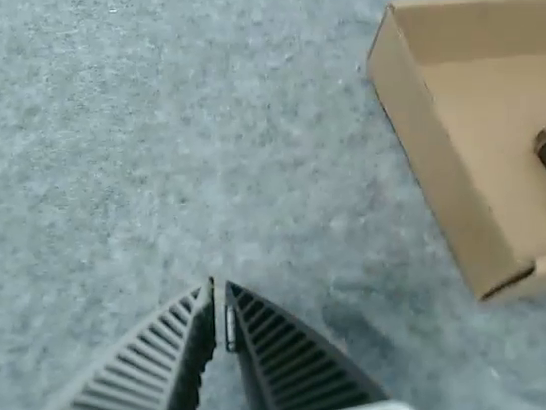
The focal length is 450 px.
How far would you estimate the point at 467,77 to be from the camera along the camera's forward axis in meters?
0.245

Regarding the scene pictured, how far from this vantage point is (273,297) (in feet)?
0.583

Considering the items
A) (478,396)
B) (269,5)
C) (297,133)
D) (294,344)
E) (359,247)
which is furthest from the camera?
(269,5)

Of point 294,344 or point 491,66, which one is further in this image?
point 491,66

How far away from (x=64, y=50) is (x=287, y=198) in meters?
0.148

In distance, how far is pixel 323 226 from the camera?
195 mm

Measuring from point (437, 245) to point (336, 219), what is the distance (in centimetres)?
4.4

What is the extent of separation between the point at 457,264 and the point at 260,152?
0.100 metres

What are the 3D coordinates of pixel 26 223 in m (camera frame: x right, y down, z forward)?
(-0.105, 0.008, 0.189)

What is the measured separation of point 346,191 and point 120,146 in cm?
10.8

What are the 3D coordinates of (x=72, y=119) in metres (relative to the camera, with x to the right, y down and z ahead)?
(-0.098, -0.042, 0.219)

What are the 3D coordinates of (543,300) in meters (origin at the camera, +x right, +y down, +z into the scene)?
(0.109, 0.039, 0.183)

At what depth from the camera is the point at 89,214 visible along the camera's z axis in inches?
7.59

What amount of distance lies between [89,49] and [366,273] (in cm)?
18.6

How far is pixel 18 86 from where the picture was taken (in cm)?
22.8

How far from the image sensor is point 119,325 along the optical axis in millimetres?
169

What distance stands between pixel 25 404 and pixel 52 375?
0.012m

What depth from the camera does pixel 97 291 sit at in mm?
176

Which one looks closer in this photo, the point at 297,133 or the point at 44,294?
the point at 44,294

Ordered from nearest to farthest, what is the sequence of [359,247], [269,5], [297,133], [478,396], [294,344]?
[294,344] < [478,396] < [359,247] < [297,133] < [269,5]

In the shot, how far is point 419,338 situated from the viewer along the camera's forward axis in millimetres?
172

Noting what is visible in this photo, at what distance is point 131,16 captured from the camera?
0.258 m

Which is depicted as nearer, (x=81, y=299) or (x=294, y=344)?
(x=294, y=344)
